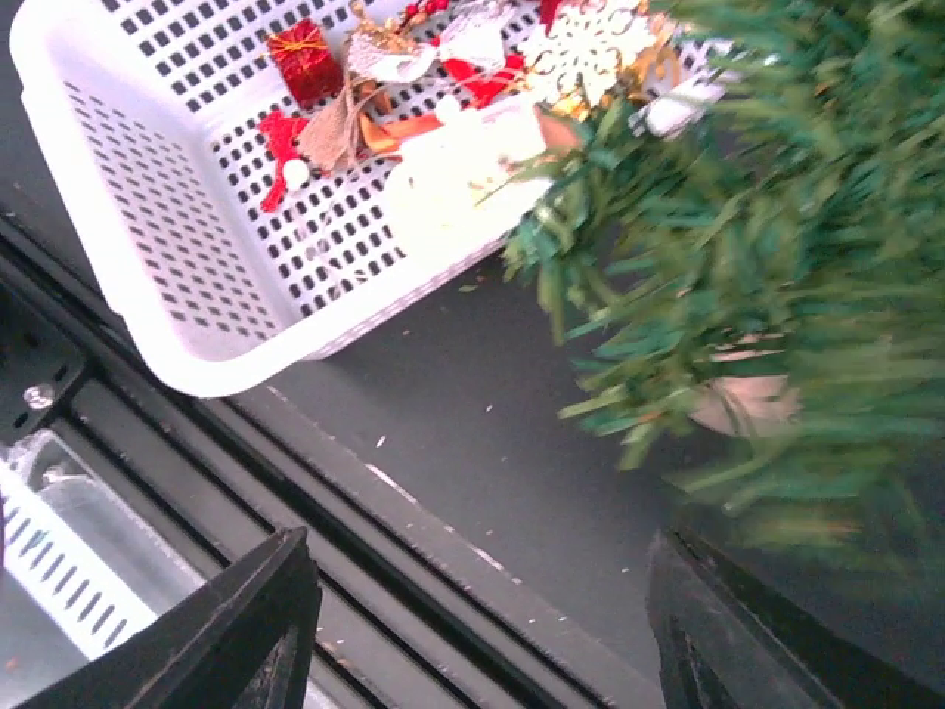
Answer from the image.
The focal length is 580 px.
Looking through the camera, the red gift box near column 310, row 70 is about 352 mm away.
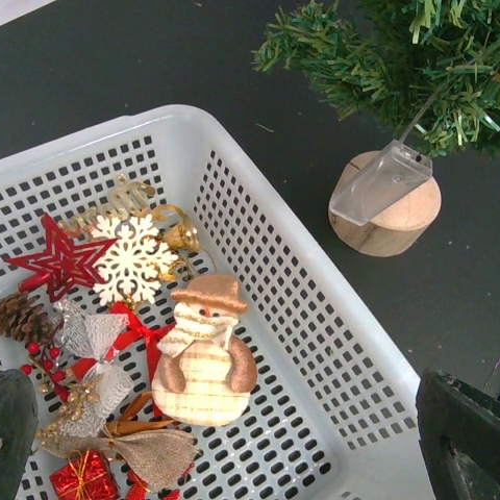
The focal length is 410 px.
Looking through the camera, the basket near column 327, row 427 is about 316 mm away.
